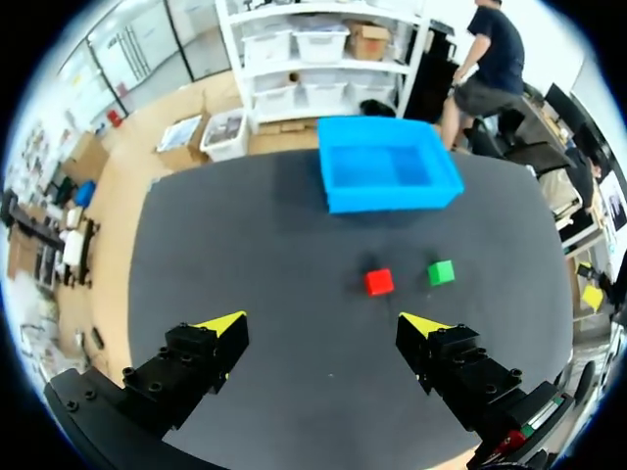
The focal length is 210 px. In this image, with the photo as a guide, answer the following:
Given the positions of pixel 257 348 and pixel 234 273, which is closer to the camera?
pixel 257 348

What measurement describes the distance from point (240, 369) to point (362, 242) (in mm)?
268

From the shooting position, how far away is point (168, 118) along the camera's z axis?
145.0cm

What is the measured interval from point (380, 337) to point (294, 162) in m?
0.335

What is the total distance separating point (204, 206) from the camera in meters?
0.330

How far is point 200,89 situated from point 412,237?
2.739 metres

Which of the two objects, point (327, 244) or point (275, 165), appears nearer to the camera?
point (327, 244)

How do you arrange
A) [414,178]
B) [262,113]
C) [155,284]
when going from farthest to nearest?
[262,113] → [414,178] → [155,284]

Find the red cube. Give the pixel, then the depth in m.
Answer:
[380, 282], 0.264 m

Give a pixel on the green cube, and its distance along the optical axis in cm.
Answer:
(441, 272), 26.9 cm

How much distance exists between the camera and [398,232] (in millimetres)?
321

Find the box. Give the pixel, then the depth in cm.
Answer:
(387, 175), 36.0 cm

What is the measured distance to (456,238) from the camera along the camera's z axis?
31.9 centimetres

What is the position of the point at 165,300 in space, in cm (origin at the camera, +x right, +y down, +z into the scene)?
(-26.8, 10.3, 26.7)

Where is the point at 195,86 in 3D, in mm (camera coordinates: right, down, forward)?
(-1607, -1939, 1700)

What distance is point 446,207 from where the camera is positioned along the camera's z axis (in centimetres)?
34.1

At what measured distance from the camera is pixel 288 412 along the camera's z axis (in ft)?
0.723

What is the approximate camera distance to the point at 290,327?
0.266m

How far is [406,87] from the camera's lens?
1058mm
